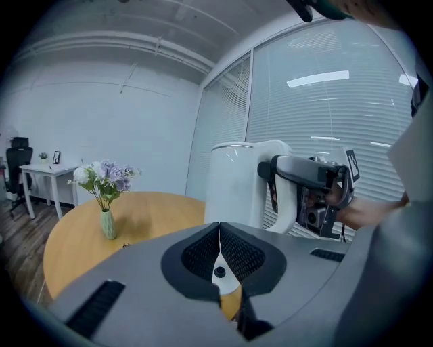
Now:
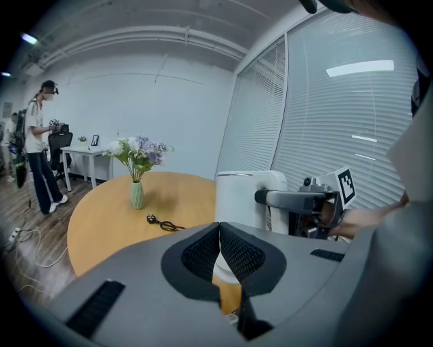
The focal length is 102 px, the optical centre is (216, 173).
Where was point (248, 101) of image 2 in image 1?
[214, 115]
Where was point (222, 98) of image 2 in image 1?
[189, 111]
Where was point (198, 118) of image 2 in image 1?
[165, 132]
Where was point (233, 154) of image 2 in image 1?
[202, 167]
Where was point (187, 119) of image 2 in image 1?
[153, 133]
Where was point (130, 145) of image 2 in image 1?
[96, 171]
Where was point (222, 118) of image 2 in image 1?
[189, 131]
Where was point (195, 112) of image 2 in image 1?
[162, 125]
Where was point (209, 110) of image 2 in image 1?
[176, 123]
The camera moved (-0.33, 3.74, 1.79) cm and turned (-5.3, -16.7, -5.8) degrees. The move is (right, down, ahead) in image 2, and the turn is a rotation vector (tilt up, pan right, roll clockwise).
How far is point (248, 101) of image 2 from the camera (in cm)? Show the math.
Same point in image 1: (214, 115)
Lens distortion: too large to triangulate
Depth ≈ 105.0 cm
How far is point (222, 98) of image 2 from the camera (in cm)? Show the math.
Same point in image 1: (189, 111)
Lens distortion: too large to triangulate
Depth ≈ 157.8 cm
